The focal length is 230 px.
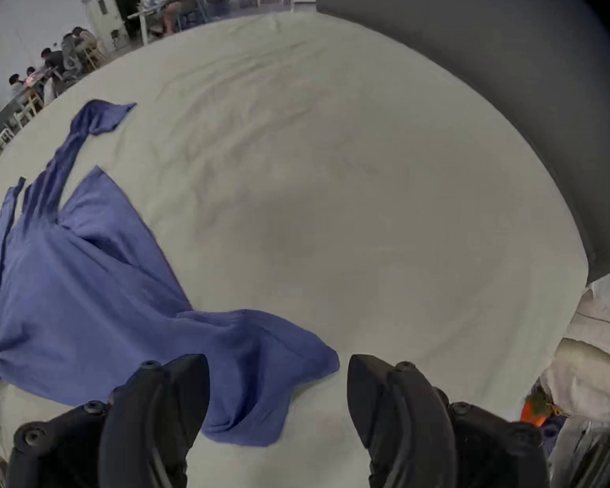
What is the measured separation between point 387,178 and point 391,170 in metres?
0.015

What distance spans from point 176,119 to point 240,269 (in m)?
0.248

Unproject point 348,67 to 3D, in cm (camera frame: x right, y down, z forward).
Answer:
(9.2, -33.1, 33.9)

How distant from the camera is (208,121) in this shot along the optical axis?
0.244 m

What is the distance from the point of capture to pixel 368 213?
0.192 meters

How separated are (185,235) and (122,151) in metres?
0.197

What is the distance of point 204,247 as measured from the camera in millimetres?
170

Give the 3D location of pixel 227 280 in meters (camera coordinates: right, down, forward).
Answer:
(-0.059, 0.028, 0.164)

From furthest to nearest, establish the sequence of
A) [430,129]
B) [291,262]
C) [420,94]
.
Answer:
1. [420,94]
2. [430,129]
3. [291,262]

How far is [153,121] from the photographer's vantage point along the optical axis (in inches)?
9.89

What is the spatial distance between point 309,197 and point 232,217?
0.224ft

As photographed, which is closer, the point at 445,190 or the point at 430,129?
the point at 445,190

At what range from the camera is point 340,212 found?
7.51 inches

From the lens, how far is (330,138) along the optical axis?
0.767 ft

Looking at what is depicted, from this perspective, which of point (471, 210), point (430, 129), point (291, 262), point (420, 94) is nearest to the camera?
point (291, 262)

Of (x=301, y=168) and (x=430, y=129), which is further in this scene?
(x=430, y=129)

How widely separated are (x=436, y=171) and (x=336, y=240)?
15.6 cm

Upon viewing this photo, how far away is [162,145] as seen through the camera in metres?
0.225

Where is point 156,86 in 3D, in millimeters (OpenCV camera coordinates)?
(-280, -322, 310)

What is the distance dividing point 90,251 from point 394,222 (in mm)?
308

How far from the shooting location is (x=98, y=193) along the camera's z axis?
191 millimetres

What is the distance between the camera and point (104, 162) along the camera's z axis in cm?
21.5
